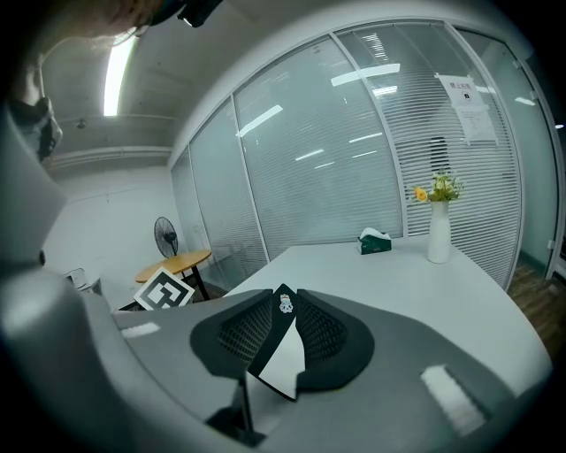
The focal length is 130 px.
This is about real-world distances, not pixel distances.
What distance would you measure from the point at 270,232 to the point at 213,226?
90.4 cm

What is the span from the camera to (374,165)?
0.642 metres

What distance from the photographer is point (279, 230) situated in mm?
1076

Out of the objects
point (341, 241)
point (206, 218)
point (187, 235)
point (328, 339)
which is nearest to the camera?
point (328, 339)

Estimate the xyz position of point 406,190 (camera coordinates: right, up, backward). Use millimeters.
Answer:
(666, 188, -575)

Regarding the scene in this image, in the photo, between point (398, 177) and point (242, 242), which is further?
point (242, 242)

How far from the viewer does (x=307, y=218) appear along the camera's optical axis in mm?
931

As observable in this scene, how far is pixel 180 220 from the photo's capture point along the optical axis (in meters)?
2.230

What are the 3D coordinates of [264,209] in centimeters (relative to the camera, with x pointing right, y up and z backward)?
(-17.1, 12.9, -110.3)

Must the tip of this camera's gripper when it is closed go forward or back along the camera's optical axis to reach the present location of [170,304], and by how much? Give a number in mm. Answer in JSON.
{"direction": "forward", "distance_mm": 25}

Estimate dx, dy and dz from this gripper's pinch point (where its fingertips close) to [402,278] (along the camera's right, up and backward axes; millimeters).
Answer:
(400, -126, -237)

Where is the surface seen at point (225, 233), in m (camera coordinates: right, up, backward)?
(-0.703, -0.099, -1.477)

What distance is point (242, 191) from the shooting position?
1.184 meters

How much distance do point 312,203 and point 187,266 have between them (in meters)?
1.248

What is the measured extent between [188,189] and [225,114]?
125.9 cm

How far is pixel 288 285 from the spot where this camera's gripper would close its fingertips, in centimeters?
45.2

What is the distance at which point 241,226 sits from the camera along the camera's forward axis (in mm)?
1297

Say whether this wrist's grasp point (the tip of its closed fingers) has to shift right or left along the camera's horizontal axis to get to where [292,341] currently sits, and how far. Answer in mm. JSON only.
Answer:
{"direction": "right", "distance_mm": 23}

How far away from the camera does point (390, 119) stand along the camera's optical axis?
511 mm

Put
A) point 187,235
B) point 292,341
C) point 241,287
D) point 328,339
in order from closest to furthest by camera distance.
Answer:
1. point 328,339
2. point 292,341
3. point 241,287
4. point 187,235

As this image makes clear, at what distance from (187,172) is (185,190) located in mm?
318

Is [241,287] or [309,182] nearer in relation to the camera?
[241,287]

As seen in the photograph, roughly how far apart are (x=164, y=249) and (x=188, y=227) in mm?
619

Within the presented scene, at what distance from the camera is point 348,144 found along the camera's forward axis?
26.75 inches

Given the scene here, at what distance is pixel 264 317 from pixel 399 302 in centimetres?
38.9

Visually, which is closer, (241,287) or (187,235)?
(241,287)

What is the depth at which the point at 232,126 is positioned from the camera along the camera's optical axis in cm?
107.8
